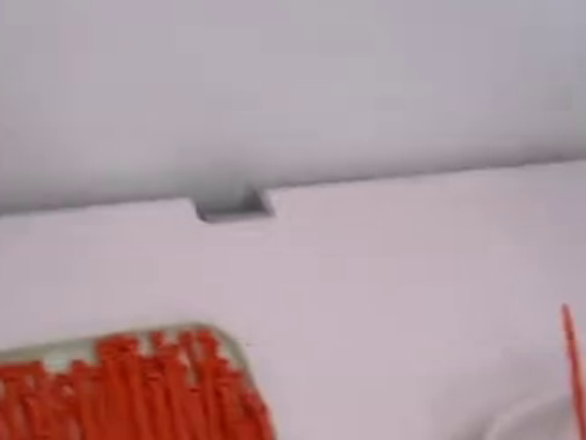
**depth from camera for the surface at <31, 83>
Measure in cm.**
46.8

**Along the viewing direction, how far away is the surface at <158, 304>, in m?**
0.486

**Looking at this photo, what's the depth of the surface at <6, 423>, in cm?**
38.0

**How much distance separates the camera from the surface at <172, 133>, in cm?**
54.6

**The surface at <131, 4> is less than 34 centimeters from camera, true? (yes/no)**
no

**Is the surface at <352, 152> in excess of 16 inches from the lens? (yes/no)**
yes

